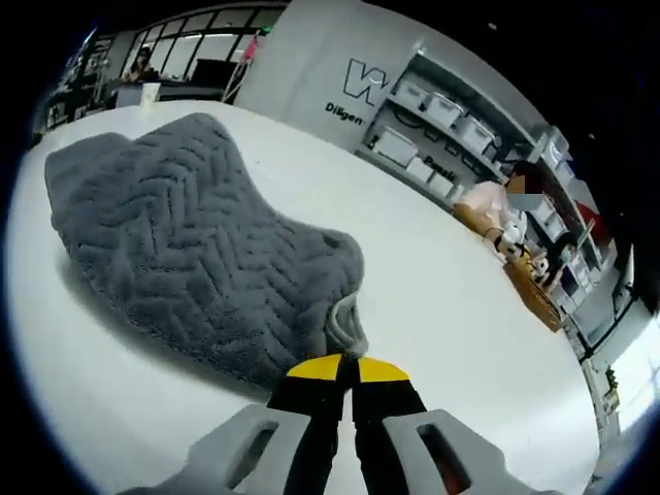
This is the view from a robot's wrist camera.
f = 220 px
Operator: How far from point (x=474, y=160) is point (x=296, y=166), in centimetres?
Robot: Around 255 cm.
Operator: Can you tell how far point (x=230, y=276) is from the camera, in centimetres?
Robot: Maybe 11 cm.
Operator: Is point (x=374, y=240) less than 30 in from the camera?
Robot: Yes
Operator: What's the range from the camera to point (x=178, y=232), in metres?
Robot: That's 0.10 m.
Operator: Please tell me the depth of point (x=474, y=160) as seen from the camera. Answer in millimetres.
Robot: 2053 mm.
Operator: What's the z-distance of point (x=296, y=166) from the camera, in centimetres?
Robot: Around 40 cm.
